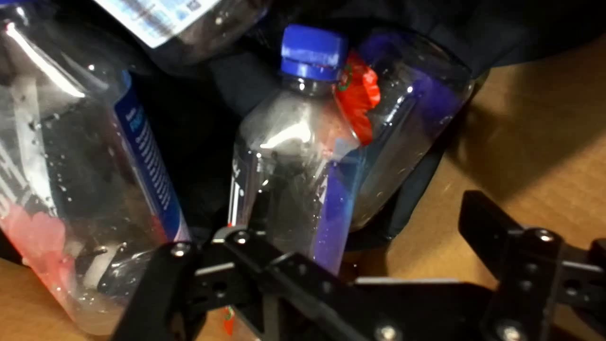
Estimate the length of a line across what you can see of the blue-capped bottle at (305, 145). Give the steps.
True size ≈ 6.3 cm
Endpoints: (239, 130), (362, 158)
Apparent size = √((362 - 239)² + (158 - 130)²) = 126 px
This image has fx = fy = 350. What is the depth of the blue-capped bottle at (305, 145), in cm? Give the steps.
Depth = focal length · true size / apparent size = 350 · 6.3 / 126 = 17.5 cm
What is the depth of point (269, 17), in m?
0.168
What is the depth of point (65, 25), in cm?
13.6
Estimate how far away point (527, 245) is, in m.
0.114
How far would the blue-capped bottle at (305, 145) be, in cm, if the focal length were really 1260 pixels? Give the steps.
Depth = focal length · true size / apparent size = 1260 · 6.3 / 126 = 63.0 cm
